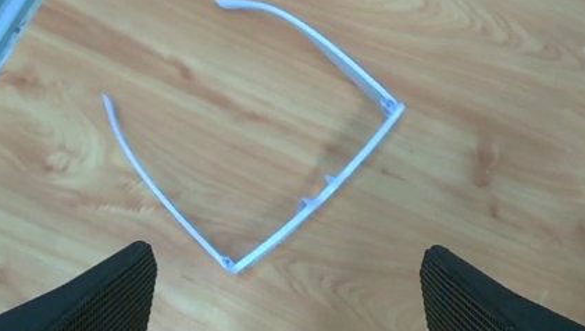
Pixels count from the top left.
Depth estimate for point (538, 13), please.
43.5 centimeters
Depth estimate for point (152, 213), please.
38.2 centimeters
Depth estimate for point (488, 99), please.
41.6 centimeters
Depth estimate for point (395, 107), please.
40.5 centimeters
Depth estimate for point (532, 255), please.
38.9 centimeters
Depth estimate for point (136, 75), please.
40.6 centimeters
